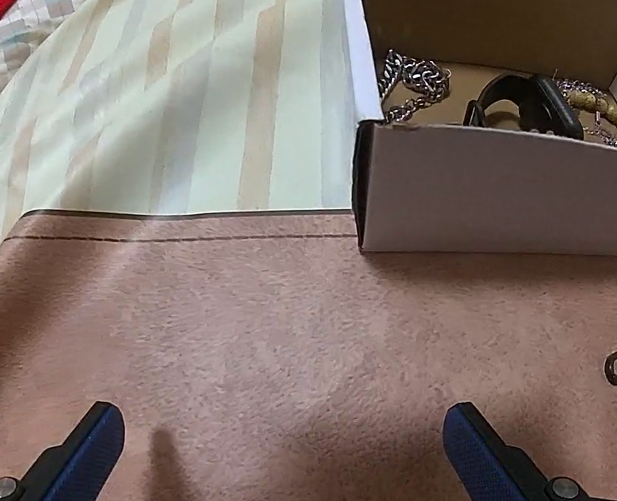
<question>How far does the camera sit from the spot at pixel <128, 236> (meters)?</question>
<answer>Close to 0.157 m.</answer>
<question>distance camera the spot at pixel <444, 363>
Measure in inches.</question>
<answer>5.0 in or so.</answer>
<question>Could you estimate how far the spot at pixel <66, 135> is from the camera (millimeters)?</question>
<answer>Estimated at 187 mm.</answer>
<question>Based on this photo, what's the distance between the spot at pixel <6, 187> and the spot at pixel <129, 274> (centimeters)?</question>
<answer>11.8 cm</answer>
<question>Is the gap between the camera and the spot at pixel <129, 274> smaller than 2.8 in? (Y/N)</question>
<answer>N</answer>
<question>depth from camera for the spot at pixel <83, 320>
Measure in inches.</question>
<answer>Looks like 5.6 in.</answer>
